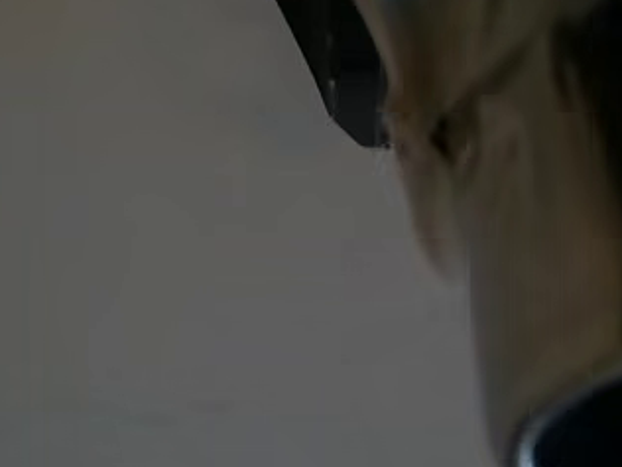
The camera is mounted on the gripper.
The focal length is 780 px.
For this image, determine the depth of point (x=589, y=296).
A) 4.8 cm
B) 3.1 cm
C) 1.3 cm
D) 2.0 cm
A)
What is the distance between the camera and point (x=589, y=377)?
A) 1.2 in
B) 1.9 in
B)
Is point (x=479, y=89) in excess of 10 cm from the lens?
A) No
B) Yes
A)
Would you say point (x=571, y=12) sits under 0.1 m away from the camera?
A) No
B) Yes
B)
